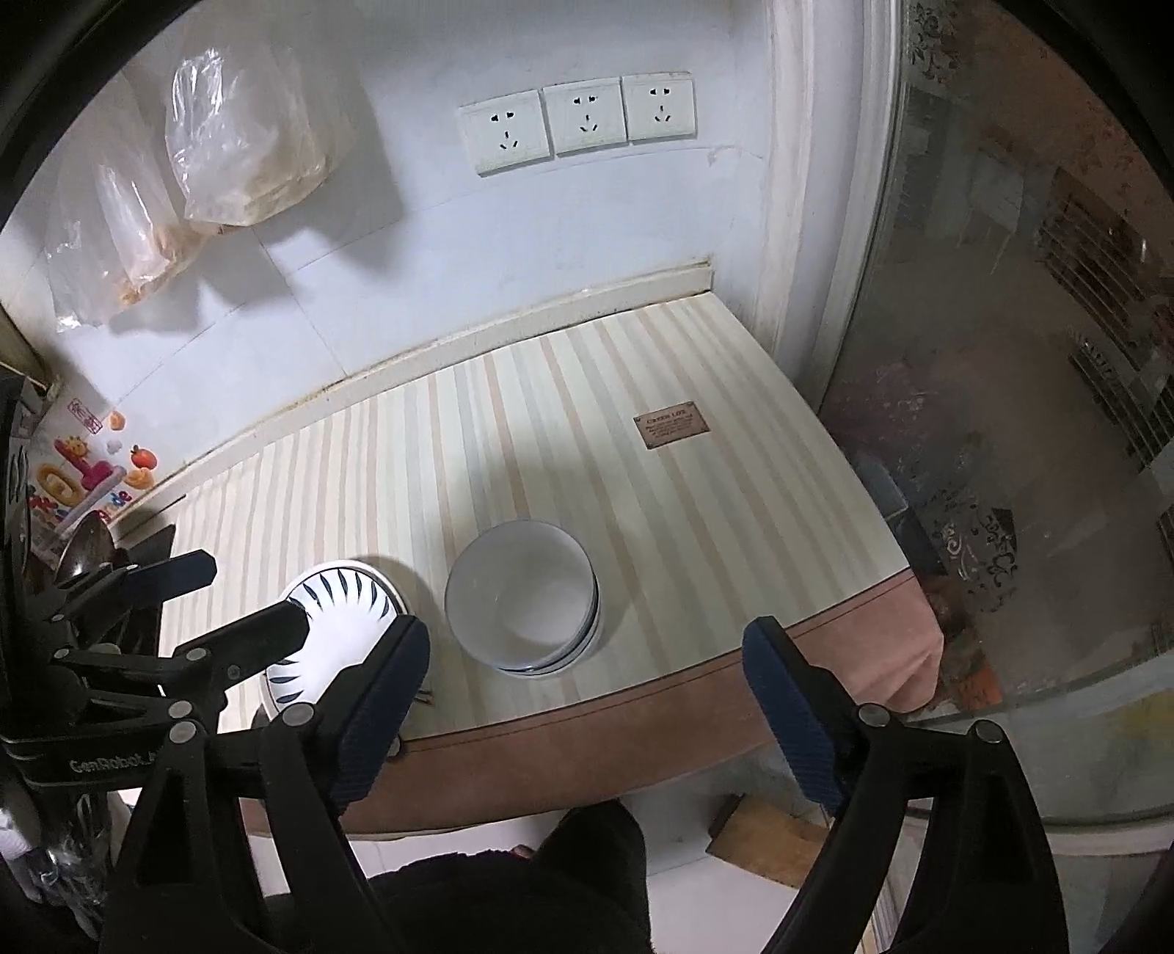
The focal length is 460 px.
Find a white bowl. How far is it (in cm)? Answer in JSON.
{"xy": [523, 591], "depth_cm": 34.3}
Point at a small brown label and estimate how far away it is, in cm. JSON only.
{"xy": [666, 425], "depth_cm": 49.0}
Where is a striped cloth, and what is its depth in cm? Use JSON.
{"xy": [703, 534], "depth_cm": 41.9}
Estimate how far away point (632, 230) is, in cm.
51.4
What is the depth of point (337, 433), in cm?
56.8
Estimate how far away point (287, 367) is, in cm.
51.3
